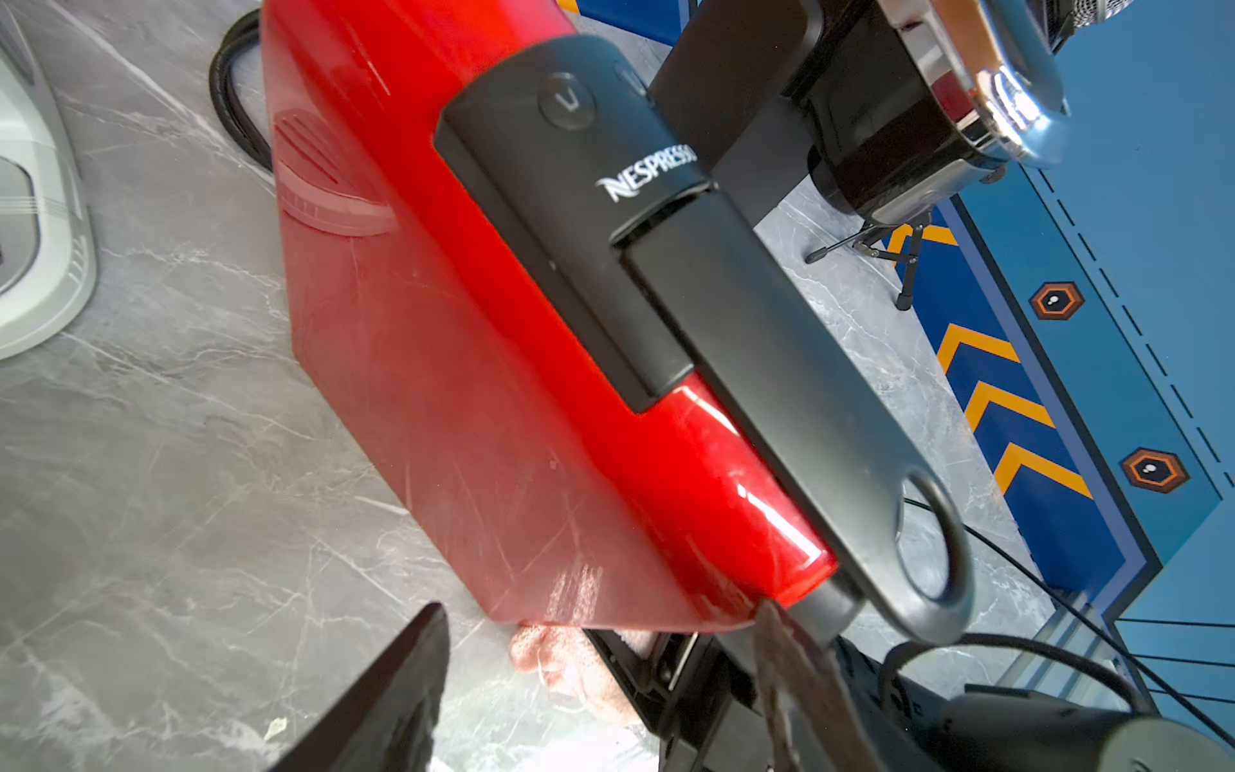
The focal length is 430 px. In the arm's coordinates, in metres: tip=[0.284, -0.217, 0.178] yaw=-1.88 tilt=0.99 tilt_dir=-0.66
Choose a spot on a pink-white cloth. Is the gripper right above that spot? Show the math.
Pink-white cloth: pixel (568, 662)
Where the gripper would land: (459, 606)
Gap right in the image ≈ 0.060 m
Gap up in the image ≈ -0.027 m
Image right, in the arm's axes = (cos(yaw), sin(yaw)) = (cos(-1.88), sin(-1.88)) = (-0.304, -0.953)
Image up, in the arm's axes = (-sin(yaw), cos(yaw)) = (0.953, -0.304)
Move = gap right × image right + gap up × image up = 0.060 × (-0.304, -0.953) + (-0.027) × (0.953, -0.304) = (-0.044, -0.049) m
New position = tip + move = (0.284, -0.217) + (-0.044, -0.049) = (0.240, -0.266) m
Distance to move = √((-0.044)² + (-0.049)²) = 0.066 m
Lined up (within 0.02 m)? 0.066 ≥ 0.02, so no
